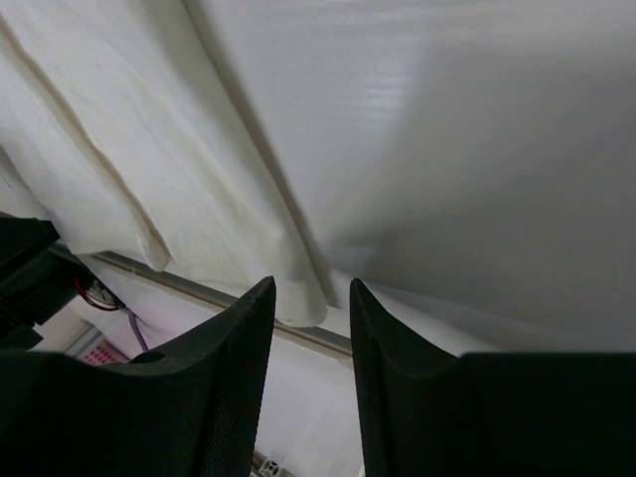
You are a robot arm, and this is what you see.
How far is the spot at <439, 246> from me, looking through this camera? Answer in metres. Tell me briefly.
From where the picture was taken, the spot at <439, 246> is about 0.117 metres away.
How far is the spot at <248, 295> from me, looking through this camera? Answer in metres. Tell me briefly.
From where the picture was taken, the spot at <248, 295> is about 0.126 metres away.
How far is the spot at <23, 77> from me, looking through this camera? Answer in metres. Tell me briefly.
From where the picture was taken, the spot at <23, 77> is about 0.185 metres away.
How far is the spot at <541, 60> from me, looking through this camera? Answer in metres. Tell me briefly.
From where the picture was taken, the spot at <541, 60> is about 0.071 metres away.
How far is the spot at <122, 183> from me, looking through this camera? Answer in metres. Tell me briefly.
From where the picture was taken, the spot at <122, 183> is about 0.207 metres away.
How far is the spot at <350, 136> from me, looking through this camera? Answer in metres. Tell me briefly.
From where the picture was taken, the spot at <350, 136> is about 0.107 metres away.
